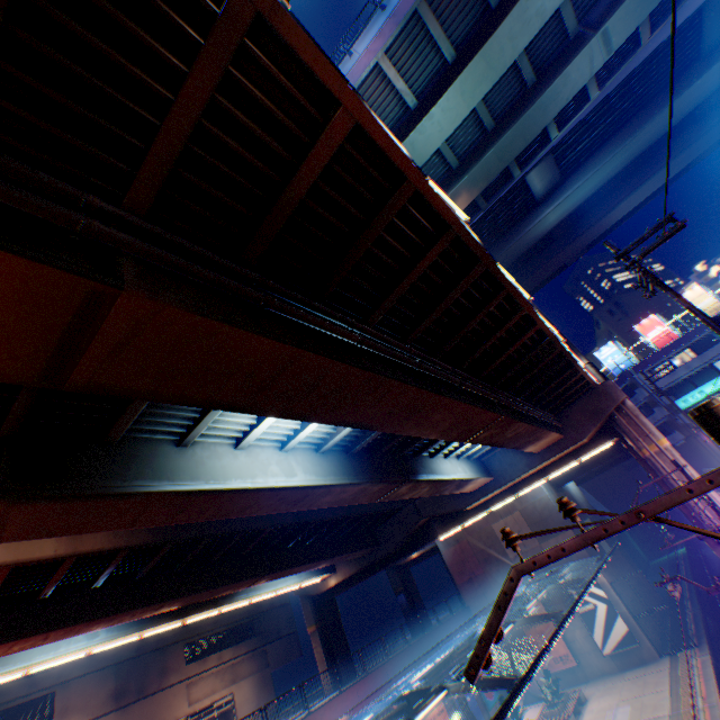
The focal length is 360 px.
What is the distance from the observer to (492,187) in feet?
90.4

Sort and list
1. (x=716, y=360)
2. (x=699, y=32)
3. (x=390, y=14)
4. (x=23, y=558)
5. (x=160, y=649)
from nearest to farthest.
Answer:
(x=23, y=558)
(x=390, y=14)
(x=699, y=32)
(x=160, y=649)
(x=716, y=360)

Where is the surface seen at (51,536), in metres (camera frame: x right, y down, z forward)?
(-7.12, 4.06, 8.30)

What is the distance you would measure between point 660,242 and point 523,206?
2388 centimetres

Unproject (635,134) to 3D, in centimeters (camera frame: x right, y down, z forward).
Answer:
(2167, -1777, 2836)

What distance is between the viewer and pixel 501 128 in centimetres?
2277

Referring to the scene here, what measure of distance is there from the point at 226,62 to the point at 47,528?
9745 mm

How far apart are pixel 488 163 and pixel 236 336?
24131 mm

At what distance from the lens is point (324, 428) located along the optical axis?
1293cm

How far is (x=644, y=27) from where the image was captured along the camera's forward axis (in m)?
22.0

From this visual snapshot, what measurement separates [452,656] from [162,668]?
2825 cm

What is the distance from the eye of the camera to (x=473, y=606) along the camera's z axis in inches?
1318

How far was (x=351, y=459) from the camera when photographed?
1486 cm

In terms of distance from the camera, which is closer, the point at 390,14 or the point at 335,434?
the point at 335,434

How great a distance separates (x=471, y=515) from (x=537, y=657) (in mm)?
15002

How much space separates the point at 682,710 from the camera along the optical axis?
61.5 ft

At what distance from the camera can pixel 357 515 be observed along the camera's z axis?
26.5 meters

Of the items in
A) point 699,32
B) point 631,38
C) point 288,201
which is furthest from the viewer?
point 699,32

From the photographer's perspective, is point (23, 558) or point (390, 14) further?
point (390, 14)

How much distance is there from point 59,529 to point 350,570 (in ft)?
89.6

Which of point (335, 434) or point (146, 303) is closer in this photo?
point (146, 303)

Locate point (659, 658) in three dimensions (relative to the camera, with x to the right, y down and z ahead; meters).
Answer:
(20.82, 20.74, 25.00)

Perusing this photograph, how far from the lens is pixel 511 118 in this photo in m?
22.4
